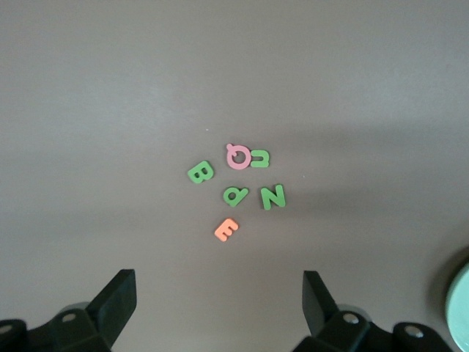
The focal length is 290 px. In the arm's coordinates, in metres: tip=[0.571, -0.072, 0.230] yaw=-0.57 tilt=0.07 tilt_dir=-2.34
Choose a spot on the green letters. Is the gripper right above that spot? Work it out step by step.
Green letters: pixel (242, 193)
Spot straight below the gripper: (231, 196)
Gap right in the image ≈ 0.014 m
Gap up in the image ≈ 0.006 m
Image right, in the arm's axes = (cos(yaw), sin(yaw)) = (cos(-0.57), sin(-0.57)) = (0.842, -0.540)
Image up, in the arm's axes = (-sin(yaw), cos(yaw)) = (0.540, 0.842)
Move = gap right × image right + gap up × image up = 0.014 × (0.842, -0.540) + 0.006 × (0.540, 0.842) = (0.015, -0.003) m
New position = tip + move = (0.571, -0.072) + (0.015, -0.003) = (0.586, -0.075) m
Distance to move = √(0.015² + (-0.003)²) = 0.015 m
Lined up (within 0.02 m)? 0.015 < 0.02, so yes
